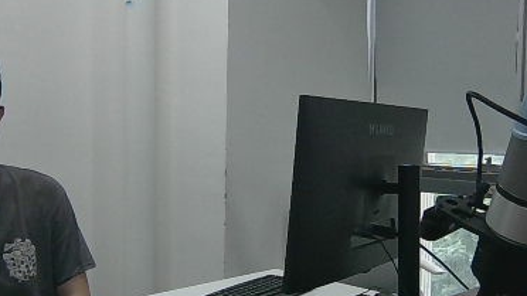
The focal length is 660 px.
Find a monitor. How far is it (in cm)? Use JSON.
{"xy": [357, 152], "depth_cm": 116.0}
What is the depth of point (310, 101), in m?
1.026
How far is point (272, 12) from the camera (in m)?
2.539
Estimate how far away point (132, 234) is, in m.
2.583
